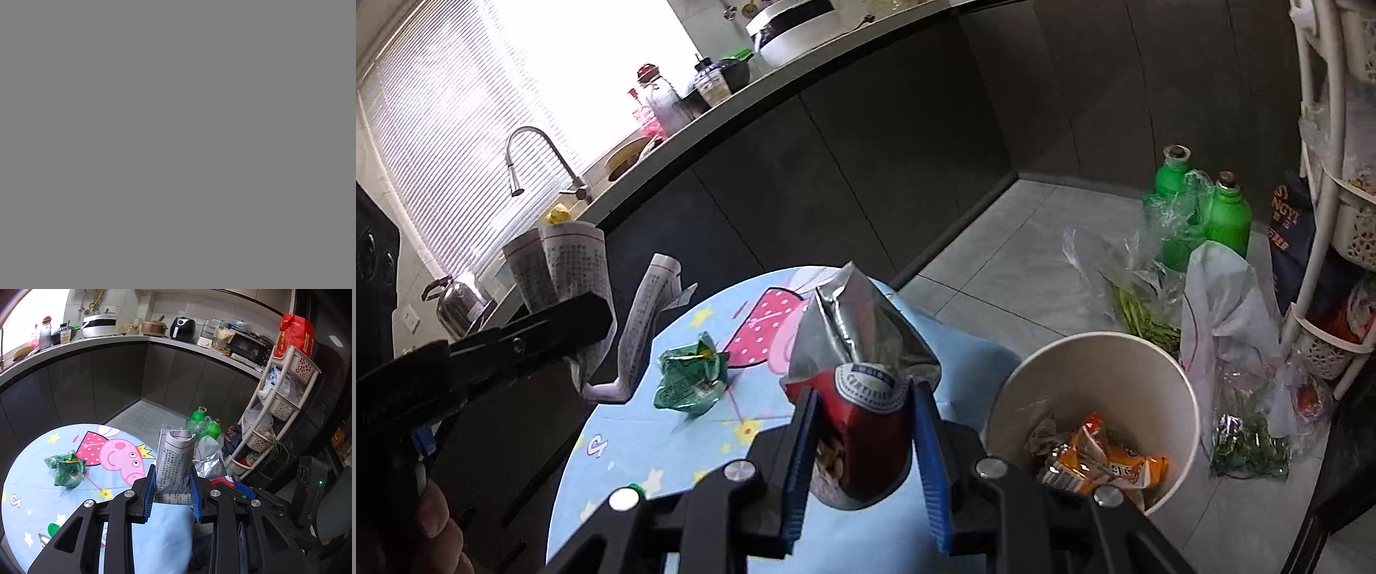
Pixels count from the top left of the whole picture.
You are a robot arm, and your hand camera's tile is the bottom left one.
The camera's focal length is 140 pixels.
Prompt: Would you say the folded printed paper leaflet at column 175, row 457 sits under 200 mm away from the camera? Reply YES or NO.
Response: YES.

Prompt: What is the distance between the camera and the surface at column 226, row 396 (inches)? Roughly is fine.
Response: 46 in or so.

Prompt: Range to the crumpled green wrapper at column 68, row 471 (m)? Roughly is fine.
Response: The depth is 0.24 m.

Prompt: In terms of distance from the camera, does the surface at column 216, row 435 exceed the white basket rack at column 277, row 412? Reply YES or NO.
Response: YES.

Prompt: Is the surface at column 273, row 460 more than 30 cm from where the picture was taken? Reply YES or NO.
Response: YES.

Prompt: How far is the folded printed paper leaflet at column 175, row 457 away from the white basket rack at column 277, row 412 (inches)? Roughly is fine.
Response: Best guess: 31 in.

